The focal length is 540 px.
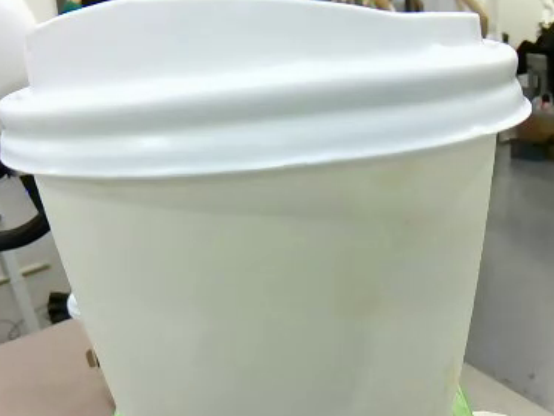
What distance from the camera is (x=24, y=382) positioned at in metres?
0.740

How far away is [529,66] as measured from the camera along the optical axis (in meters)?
3.981

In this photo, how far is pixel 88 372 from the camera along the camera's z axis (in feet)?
2.510

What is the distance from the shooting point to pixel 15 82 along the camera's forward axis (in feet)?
1.426

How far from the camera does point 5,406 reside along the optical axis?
0.689m
